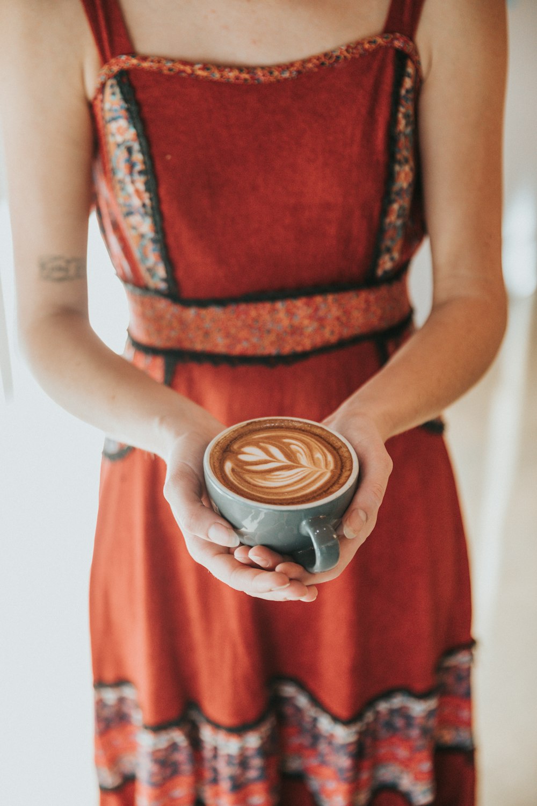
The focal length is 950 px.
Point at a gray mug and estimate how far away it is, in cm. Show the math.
Position in the image: (287, 518)
Edges: (208, 491), (335, 531)
Span in the image = √((335 - 208)² + (531 - 491)²) = 133 px
Real span ≈ 9.1 cm
Depth = focal length × real span / span in the image = 950 × 9.1 / 133 = 65.0 cm
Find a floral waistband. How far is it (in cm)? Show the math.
Position in the image: (267, 320)
Edges: (129, 330), (411, 312)
Span in the image = √((411 - 129)² + (330 - 312)²) = 283 px
Real span ≈ 24.1 cm
Depth = focal length × real span / span in the image = 950 × 24.1 / 283 = 80.9 cm
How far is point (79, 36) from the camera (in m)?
0.737
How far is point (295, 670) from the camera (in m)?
0.879
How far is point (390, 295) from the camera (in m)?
0.829
